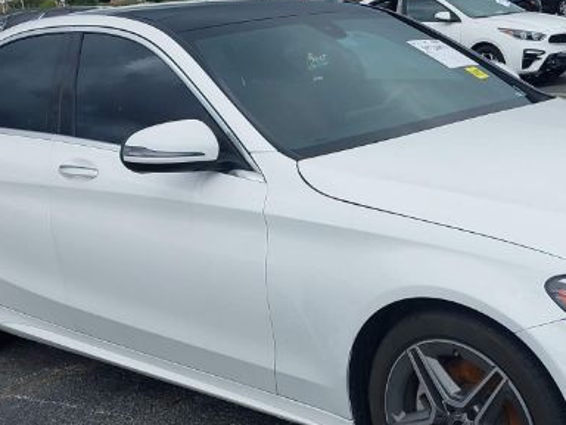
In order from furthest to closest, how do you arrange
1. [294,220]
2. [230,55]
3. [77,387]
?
[77,387] > [230,55] > [294,220]

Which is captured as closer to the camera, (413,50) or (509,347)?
(509,347)

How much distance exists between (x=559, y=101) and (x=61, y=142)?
2.07 m

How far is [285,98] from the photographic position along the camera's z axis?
3.80 metres

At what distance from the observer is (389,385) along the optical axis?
313cm

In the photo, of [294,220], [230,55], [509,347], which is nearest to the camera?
[509,347]

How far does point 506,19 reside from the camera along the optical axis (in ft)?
49.5

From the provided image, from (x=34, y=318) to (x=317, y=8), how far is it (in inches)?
70.5

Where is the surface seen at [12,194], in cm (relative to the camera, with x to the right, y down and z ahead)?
(-112, -7, 452)

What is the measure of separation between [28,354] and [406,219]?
279 cm

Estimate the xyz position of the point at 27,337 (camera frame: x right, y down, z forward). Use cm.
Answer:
(-111, 55, 469)

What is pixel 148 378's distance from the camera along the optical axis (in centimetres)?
473

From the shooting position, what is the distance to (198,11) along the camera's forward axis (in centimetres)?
431

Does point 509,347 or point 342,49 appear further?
point 342,49

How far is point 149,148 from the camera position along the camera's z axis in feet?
11.5

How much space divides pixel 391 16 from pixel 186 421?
2.01 meters

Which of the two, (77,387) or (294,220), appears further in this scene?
(77,387)

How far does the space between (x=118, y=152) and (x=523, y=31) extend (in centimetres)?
1146

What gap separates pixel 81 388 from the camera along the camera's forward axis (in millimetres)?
4715

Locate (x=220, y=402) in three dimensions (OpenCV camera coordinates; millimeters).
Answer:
(-259, 786, 4358)

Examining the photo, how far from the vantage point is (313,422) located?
11.3 feet

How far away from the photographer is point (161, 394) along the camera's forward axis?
452 cm

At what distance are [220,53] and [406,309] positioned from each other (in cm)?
136
